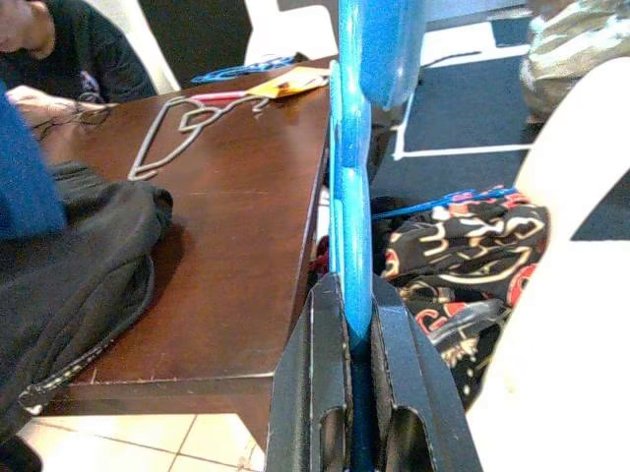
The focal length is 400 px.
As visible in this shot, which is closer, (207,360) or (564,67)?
(207,360)

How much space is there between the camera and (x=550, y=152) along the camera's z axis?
465mm

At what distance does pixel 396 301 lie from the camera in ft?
0.292

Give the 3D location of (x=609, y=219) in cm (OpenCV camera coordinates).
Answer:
(24.3, -1.0, 32.8)

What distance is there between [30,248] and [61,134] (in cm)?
60.4

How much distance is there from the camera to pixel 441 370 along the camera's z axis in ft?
0.243

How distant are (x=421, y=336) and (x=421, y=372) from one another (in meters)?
0.010

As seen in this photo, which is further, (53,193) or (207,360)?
(53,193)

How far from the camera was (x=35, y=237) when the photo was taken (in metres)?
0.332

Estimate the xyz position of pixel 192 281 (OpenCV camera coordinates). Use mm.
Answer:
(-94, 39, 315)

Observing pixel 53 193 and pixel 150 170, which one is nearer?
pixel 53 193

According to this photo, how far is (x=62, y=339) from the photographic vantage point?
263 mm

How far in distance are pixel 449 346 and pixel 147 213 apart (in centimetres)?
31.7

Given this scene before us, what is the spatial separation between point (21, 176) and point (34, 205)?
25 mm

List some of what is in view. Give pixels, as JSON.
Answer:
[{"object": "grey wire hanger", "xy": [182, 127]}]

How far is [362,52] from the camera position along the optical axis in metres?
0.071

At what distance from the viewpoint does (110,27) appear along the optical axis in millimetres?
1061

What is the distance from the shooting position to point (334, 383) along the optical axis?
6.8 cm
